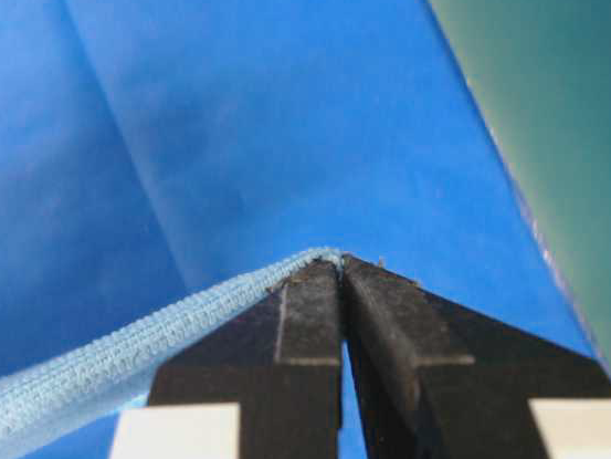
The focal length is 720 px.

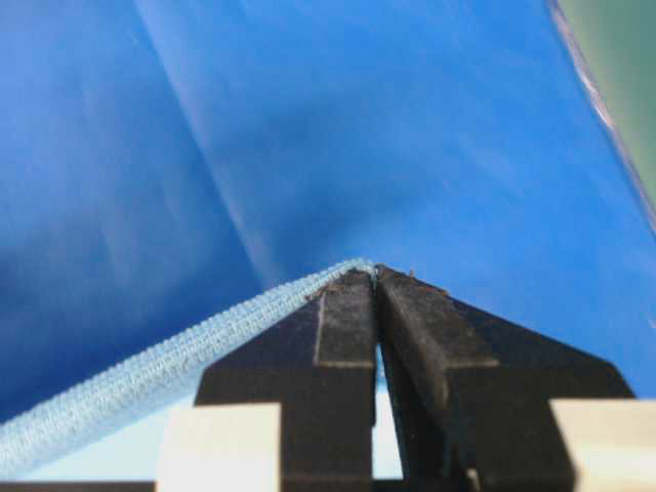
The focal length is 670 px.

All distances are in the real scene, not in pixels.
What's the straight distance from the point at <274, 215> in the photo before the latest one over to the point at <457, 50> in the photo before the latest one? About 0.133 m.
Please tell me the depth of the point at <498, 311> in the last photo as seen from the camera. About 0.268 m.
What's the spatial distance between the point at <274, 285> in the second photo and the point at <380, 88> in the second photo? About 0.092 m.
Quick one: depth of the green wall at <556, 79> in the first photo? About 0.380 m.
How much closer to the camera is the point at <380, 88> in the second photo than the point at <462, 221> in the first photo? 0.072 m.
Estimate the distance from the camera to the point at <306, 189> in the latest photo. About 0.260 m.
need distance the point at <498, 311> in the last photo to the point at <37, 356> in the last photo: About 0.174 m.
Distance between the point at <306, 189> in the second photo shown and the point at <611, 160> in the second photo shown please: About 0.135 m.
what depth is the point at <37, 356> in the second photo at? About 0.233 m.
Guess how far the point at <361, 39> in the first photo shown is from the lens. About 0.361 m.
